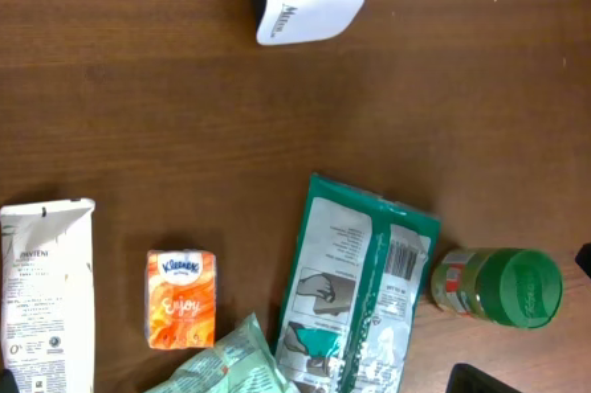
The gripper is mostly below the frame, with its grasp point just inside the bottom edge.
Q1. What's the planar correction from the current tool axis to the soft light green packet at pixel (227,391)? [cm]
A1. Left 0.6 centimetres, down 17.9 centimetres

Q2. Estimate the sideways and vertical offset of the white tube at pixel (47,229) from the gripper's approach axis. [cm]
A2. Left 13.6 centimetres, down 5.8 centimetres

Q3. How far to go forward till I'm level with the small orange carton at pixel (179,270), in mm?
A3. Approx. 218 millimetres

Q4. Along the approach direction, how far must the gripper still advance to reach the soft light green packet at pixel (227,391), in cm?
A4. Approx. 17.5 centimetres

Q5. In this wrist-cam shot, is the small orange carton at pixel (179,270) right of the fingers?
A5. No

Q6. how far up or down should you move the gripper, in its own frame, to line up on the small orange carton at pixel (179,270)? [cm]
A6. Down 9.6 centimetres

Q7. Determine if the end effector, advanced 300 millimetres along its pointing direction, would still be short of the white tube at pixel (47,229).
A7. No

